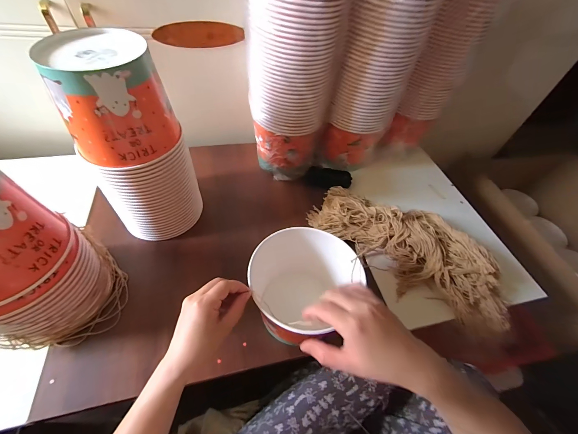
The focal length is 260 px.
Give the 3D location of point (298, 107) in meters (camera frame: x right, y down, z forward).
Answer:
(0.020, -0.220, 0.526)

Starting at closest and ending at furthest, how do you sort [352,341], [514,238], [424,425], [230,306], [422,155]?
[352,341], [230,306], [424,425], [422,155], [514,238]

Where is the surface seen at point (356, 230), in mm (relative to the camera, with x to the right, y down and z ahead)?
(144, 29, 565)

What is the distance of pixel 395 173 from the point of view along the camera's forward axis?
2.427ft

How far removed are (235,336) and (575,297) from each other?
0.899m

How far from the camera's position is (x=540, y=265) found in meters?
0.775

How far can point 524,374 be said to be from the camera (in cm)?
87.5

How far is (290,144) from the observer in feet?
2.009

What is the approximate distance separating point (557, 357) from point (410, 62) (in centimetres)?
96.0

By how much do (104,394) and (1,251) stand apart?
236mm

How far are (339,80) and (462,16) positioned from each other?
0.830 feet

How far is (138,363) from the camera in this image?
1.287ft

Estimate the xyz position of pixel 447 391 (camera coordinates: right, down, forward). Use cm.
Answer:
(15.7, 17.2, 25.9)

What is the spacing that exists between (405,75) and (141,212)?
575 mm

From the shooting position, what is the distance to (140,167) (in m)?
0.411

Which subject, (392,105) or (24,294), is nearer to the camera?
(24,294)

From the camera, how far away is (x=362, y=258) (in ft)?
1.838

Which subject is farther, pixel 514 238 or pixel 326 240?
pixel 514 238

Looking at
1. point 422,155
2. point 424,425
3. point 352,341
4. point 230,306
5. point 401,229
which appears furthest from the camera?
point 422,155

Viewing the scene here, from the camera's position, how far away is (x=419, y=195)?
0.724 metres

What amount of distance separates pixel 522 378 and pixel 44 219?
1338 mm

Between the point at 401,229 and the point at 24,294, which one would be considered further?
the point at 401,229

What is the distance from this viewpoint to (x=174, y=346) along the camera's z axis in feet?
1.003
